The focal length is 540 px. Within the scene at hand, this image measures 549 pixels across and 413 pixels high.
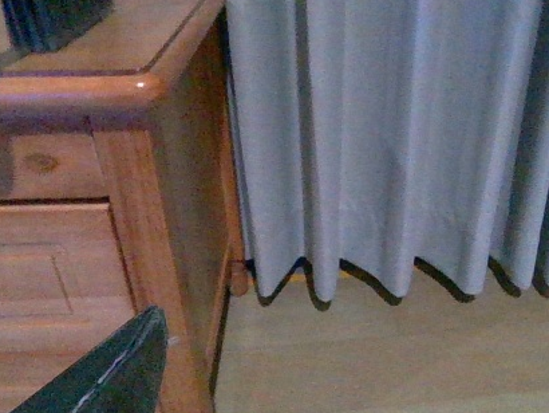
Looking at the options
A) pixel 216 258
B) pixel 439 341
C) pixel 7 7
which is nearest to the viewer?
pixel 7 7

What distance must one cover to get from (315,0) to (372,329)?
1.741ft

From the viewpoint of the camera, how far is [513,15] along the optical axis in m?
0.631

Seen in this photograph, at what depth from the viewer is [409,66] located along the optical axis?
2.207ft

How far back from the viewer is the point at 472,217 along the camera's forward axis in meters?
0.793

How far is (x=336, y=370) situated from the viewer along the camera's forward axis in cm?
81.7

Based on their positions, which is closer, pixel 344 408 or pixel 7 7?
pixel 7 7

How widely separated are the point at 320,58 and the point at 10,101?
392 millimetres

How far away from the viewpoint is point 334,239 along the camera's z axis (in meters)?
0.815

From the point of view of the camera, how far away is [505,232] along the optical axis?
847 mm

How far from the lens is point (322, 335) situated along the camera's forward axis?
34.70 inches

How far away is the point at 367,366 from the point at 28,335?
0.501 metres

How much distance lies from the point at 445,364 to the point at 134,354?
808 millimetres

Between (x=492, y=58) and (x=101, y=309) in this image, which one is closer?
(x=101, y=309)

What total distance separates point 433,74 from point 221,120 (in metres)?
0.287

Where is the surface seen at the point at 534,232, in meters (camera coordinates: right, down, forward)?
(0.414, 0.042, 0.805)

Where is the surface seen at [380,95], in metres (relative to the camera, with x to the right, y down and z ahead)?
(0.154, -0.160, 0.758)

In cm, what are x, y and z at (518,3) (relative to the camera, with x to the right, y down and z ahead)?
(29.9, -25.0, 62.2)

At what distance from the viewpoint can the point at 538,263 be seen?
0.890 m

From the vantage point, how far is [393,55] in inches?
28.16

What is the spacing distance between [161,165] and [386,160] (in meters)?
0.448

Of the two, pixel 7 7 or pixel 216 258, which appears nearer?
pixel 7 7

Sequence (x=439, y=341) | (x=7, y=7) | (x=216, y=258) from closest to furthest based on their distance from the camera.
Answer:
(x=7, y=7) < (x=216, y=258) < (x=439, y=341)
